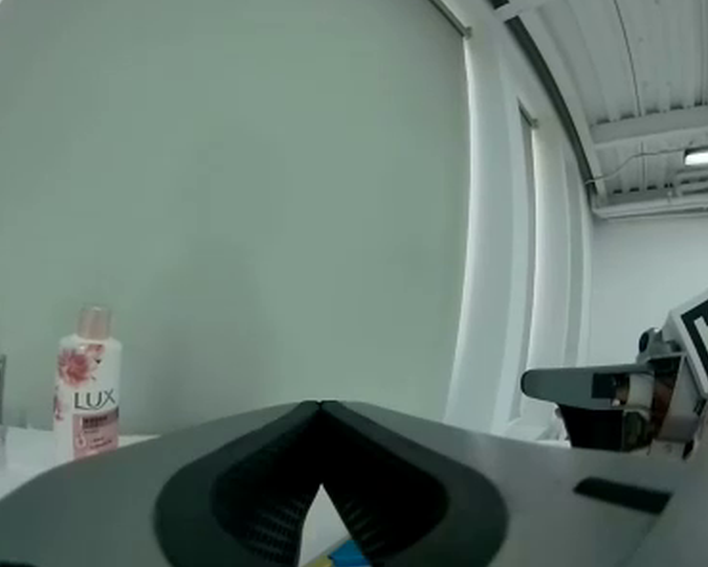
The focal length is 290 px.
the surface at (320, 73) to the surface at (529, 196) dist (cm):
159.3
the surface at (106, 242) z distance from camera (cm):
34.6
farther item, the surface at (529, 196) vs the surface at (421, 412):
surface at (529, 196)
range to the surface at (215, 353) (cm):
47.2
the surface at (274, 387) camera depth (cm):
55.4
